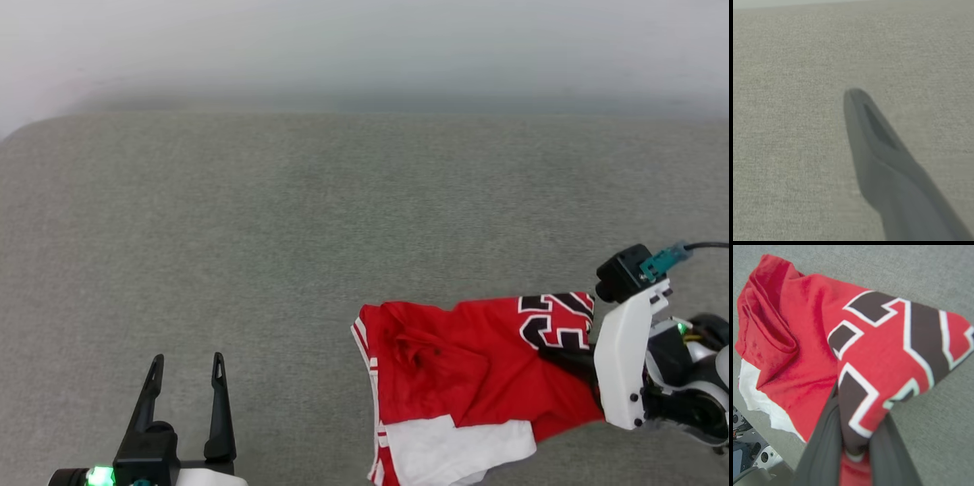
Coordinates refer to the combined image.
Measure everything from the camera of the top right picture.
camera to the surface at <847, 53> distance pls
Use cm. approx. 34.6 cm
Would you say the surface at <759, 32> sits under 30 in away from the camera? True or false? true
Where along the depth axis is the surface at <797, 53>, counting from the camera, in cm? approx. 34.7 cm
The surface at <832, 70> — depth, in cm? approx. 32.1 cm
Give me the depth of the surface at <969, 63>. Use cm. approx. 33.0 cm
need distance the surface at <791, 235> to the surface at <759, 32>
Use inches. approx. 10.1 in
